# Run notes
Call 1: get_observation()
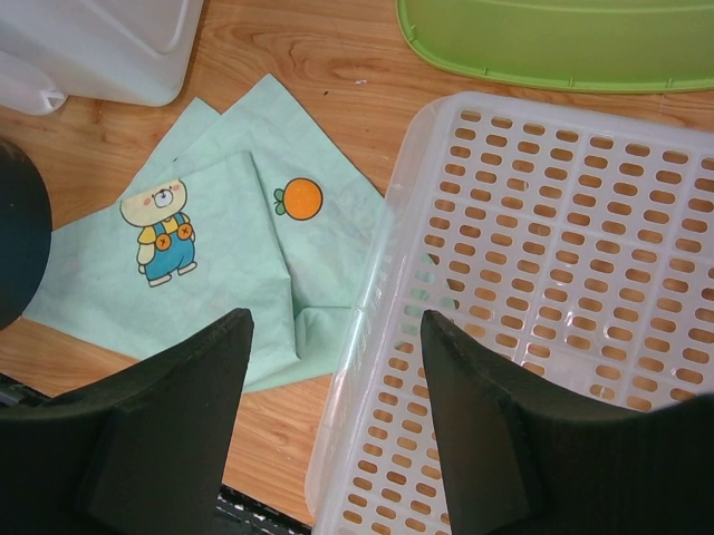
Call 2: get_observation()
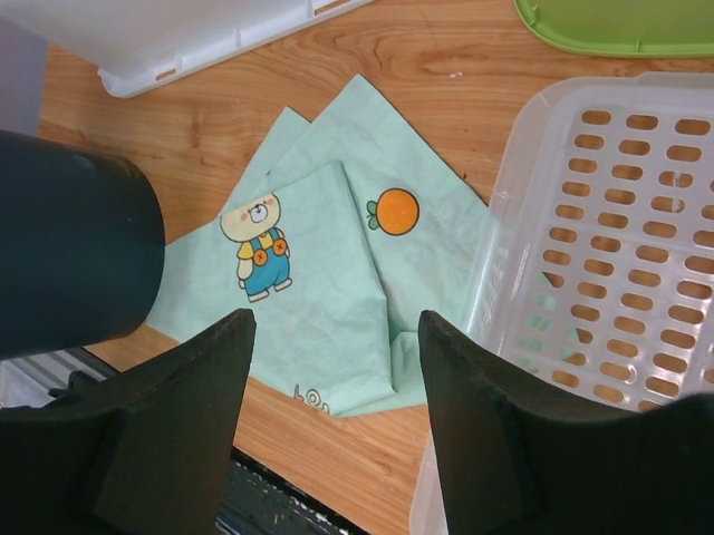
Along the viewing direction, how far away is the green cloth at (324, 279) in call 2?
0.349 metres

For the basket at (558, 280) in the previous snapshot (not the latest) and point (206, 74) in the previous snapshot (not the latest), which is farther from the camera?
Point (206, 74) in the previous snapshot (not the latest)

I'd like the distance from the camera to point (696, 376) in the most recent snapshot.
0.156 metres

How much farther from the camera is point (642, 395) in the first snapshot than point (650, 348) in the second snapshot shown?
0.034 metres

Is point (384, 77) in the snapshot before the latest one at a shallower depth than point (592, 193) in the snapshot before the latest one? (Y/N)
N

